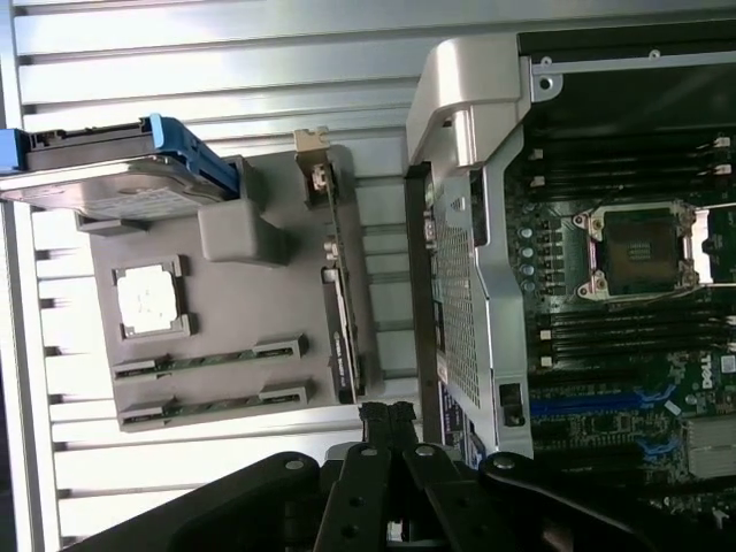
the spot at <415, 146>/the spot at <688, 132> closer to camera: spot at <415, 146>
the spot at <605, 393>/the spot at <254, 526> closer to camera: spot at <254, 526>
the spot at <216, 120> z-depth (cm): 37.0
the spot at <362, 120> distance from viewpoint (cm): 37.1
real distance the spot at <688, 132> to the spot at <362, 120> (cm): 25.5
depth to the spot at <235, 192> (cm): 32.6
